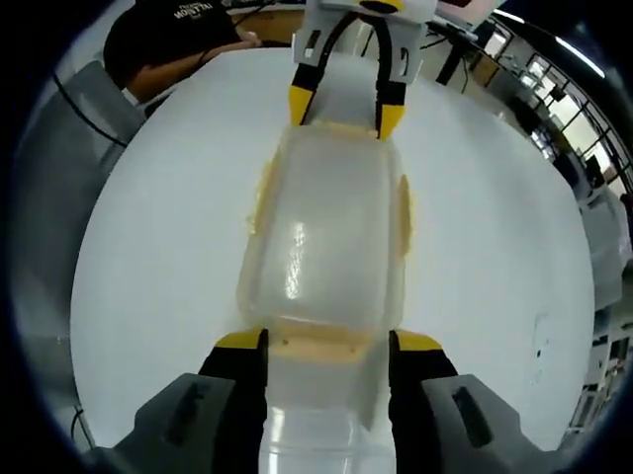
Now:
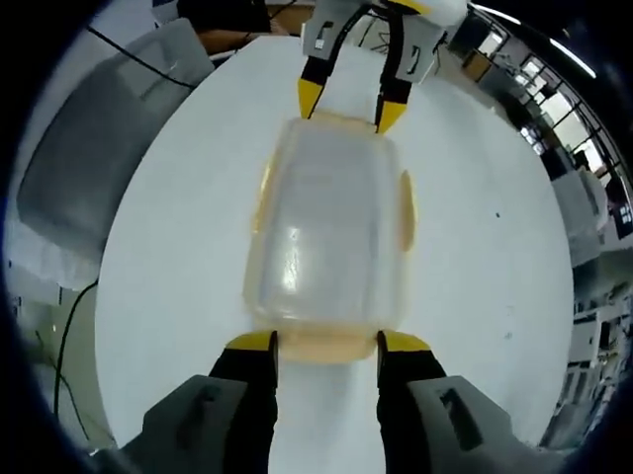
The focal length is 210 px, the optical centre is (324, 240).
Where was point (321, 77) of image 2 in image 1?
moved
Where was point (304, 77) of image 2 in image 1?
moved
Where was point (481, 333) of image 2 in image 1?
out of view
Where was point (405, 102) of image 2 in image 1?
moved
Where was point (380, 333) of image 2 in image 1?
on the gripper
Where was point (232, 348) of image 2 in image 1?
on the gripper
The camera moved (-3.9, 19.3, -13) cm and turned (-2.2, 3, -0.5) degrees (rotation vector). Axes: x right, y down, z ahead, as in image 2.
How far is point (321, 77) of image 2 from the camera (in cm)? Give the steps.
Same point in image 1: it moved, so can't triangulate
Depth by eye ≈ 12.9 cm
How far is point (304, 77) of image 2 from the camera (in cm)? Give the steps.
Same point in image 1: it moved, so can't triangulate
Depth by eye ≈ 13.0 cm
